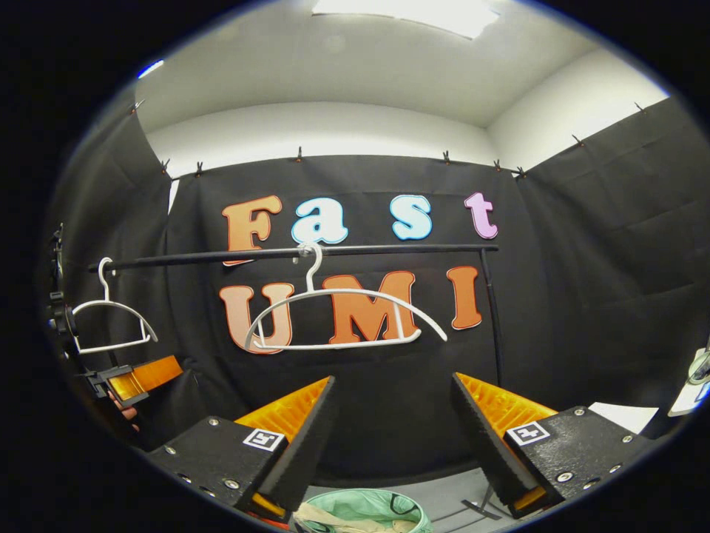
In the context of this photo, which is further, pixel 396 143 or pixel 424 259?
pixel 396 143

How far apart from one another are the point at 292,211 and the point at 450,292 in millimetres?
841

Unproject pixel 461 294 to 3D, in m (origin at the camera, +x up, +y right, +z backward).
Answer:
(-0.146, 0.492, -1.006)

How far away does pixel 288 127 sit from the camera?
1.62 metres

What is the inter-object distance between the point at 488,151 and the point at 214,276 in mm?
2825

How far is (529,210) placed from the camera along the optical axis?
1210 millimetres

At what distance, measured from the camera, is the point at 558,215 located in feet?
3.29

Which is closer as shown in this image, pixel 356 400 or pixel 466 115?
pixel 356 400

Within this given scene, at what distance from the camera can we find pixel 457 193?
1.16 m

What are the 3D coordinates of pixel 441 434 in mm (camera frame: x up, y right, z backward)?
(-913, 377, -799)

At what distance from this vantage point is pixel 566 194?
36.13 inches

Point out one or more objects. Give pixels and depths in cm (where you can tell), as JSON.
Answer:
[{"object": "pale clothes", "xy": [331, 520]}, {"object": "green hamper", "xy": [364, 514]}, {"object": "rail", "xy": [291, 254], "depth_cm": 41.2}]

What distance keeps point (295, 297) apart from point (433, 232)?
2.781 ft

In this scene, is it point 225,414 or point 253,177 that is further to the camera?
point 253,177

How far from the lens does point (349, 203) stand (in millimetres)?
1081

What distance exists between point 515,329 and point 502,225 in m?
0.67

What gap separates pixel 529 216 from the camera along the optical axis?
1204 millimetres

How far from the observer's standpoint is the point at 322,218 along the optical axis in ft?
3.45
